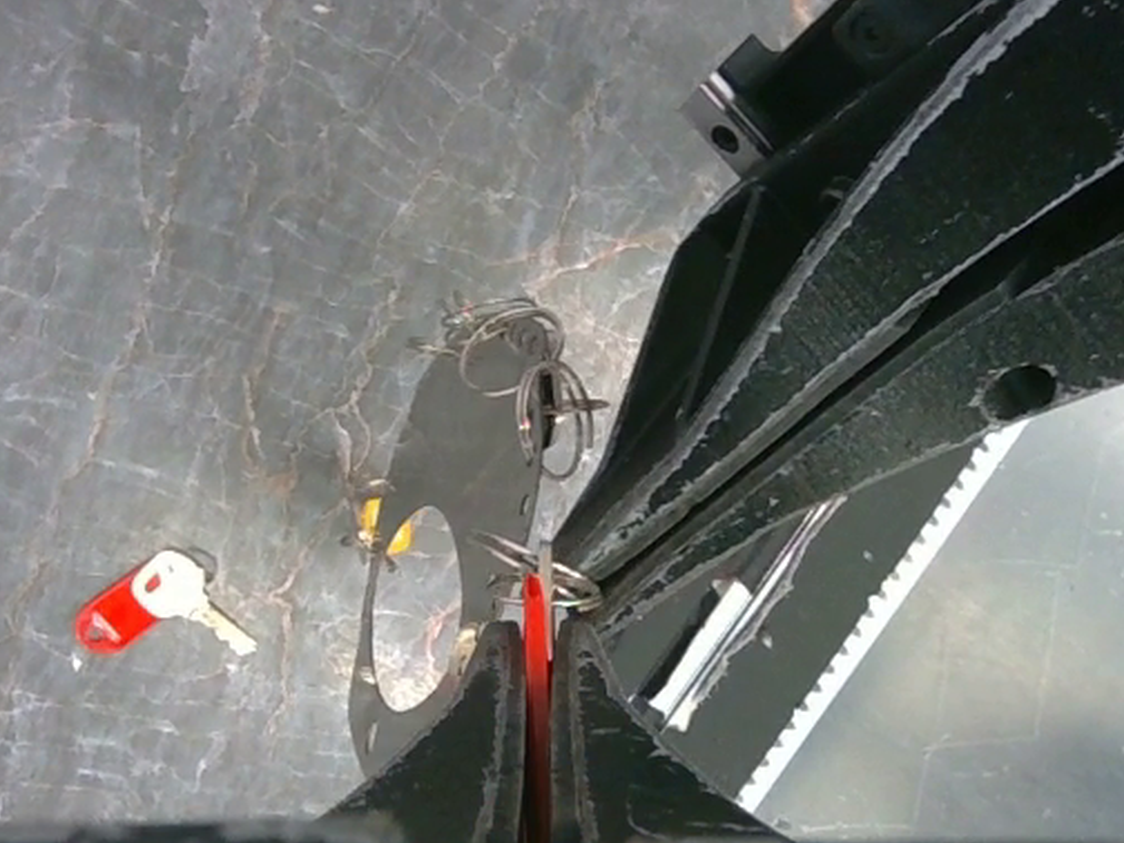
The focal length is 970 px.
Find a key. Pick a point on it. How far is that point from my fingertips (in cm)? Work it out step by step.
Where the fingertips would meet: pixel (542, 639), depth ≈ 14.9 cm
Key: pixel (168, 580), depth ≈ 37.7 cm
Ahead = object depth - fingertip depth = 37.7 - 14.9 = 22.8 cm
Right of the fingertips ≈ -15.0 cm
Down from the fingertips ≈ 0.6 cm
Total distance = sqrt(ahead^2 + right^2 + down^2) = sqrt(22.8^2 + (-15.0)^2 + 0.6^2) = 27.3 cm
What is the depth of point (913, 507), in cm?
45.7
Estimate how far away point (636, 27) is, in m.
0.39
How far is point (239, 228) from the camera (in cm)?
36.6
